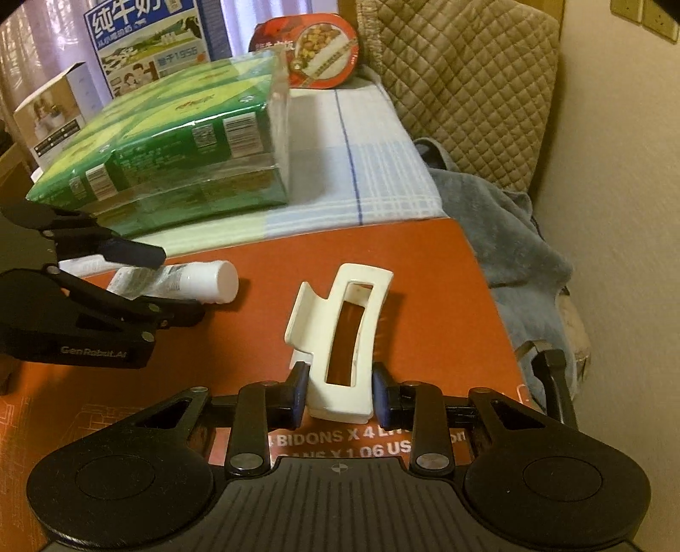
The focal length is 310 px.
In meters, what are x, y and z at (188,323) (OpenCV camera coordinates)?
(-0.100, 0.020, 0.193)

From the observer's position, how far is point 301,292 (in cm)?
15.4

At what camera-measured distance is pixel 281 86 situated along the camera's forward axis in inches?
10.52

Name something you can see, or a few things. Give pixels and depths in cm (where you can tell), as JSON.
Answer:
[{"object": "orange box", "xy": [425, 272], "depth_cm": 21.3}, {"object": "milk carton box", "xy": [149, 43]}, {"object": "white tube", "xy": [187, 280], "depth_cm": 19.2}, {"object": "red sealed food bowl", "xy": [315, 51], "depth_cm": 38.0}, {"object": "white hair clip", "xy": [340, 336]}, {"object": "checked cloth", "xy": [374, 161], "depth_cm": 29.1}]

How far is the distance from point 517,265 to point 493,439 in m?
0.520

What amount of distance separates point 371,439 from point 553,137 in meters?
0.787

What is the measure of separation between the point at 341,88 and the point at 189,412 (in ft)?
1.593

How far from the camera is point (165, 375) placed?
0.596 ft

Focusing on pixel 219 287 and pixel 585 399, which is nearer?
pixel 219 287

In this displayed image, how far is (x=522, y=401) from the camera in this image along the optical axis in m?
0.154

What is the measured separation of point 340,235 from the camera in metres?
0.237

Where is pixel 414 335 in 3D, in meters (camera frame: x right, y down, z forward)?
(0.045, 0.025, 0.186)

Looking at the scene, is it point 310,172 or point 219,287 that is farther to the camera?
point 310,172

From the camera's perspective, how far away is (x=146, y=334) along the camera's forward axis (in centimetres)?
13.3

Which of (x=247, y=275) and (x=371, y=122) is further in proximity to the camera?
(x=371, y=122)

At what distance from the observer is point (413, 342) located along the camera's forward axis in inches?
7.25

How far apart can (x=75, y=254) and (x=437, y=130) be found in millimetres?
613

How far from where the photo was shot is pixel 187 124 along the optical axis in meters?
0.186
